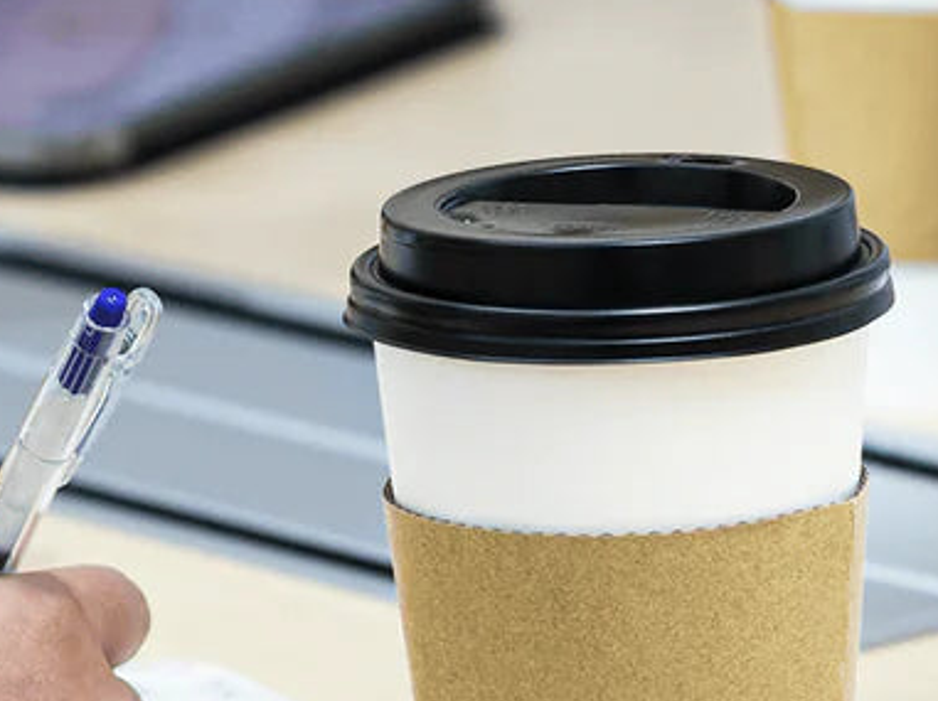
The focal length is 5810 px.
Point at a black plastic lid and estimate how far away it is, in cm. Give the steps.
Location: (621, 261)
Edges: (353, 271), (882, 249)
Size in the image = √((882 − 353)² + (271 − 249)²) = 529 px
Physical size ≈ 8.1 cm
Distance = focal length × physical size ÷ size in the image = 5810 × 8.1 ÷ 529 = 89.0 cm
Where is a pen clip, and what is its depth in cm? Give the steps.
Location: (119, 365)
Edges: (67, 473), (153, 289)
Size in the image = √((153 − 67)² + (473 − 289)²) = 203 px
Physical size ≈ 3.4 cm
Distance = focal length × physical size ÷ size in the image = 5810 × 3.4 ÷ 203 = 97.3 cm
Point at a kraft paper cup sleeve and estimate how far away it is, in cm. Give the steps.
Location: (631, 687)
Edges: (417, 692), (853, 682)
Size in the image = √((853 − 417)² + (692 − 682)²) = 436 px
Physical size ≈ 6.8 cm
Distance = focal length × physical size ÷ size in the image = 5810 × 6.8 ÷ 436 = 90.6 cm
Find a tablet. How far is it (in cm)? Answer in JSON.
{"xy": [1, 75], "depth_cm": 162.7}
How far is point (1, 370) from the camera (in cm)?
133.1
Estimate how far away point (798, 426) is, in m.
0.89
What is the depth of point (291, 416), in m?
1.29
